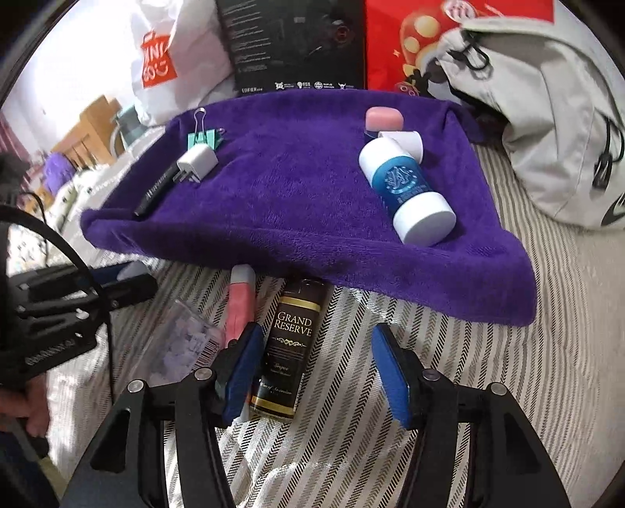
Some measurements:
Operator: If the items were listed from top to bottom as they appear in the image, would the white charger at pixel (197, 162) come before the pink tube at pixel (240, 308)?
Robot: yes
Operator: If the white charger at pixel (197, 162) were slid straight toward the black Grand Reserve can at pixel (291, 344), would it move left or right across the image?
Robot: right
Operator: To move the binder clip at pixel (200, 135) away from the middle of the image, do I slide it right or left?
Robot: left
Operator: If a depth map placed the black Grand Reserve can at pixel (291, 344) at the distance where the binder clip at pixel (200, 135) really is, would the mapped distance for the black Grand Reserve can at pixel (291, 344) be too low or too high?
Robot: too high
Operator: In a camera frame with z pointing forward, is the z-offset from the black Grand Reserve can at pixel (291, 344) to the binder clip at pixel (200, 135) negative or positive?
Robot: positive
